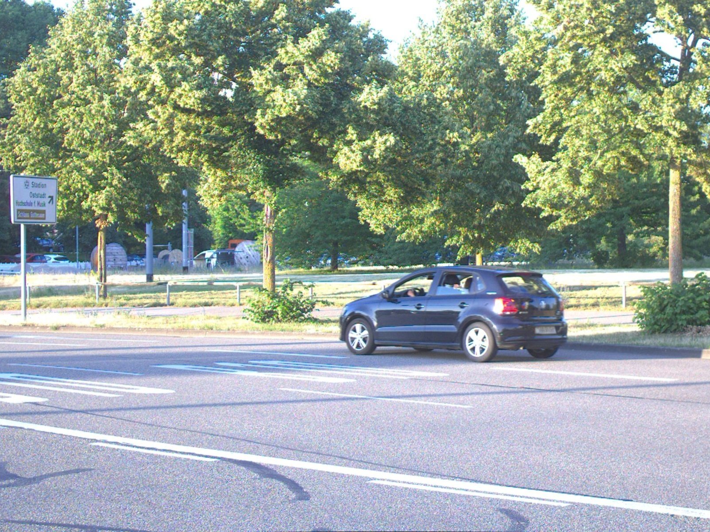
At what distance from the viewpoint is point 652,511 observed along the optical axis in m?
9.18

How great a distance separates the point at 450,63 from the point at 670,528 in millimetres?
30843

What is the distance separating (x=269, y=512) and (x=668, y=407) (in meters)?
7.71

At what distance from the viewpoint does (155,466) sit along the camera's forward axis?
10945 mm

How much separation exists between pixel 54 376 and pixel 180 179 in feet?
84.2

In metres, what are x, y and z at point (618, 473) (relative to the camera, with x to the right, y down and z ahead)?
(1.87, 1.46, 10.76)

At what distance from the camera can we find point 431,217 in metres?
41.4

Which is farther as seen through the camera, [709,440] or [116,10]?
[116,10]

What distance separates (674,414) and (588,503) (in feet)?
19.1

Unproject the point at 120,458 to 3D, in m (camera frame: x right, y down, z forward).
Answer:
(-1.77, 1.44, 11.49)

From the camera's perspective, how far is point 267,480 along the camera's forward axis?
1033cm

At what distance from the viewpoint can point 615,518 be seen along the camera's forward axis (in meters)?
8.90

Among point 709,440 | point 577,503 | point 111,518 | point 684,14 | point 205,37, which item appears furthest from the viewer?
point 205,37

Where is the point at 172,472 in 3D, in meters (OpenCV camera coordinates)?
(-1.28, 1.44, 10.73)

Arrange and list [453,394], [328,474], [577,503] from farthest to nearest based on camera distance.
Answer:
[453,394]
[328,474]
[577,503]

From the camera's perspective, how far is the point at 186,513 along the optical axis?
8964mm

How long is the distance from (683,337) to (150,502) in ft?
59.4

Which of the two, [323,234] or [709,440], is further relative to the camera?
[323,234]

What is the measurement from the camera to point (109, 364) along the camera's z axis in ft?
71.4

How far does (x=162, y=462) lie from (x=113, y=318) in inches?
1009

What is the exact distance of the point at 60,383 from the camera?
18.3m

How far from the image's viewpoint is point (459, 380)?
19.1 m
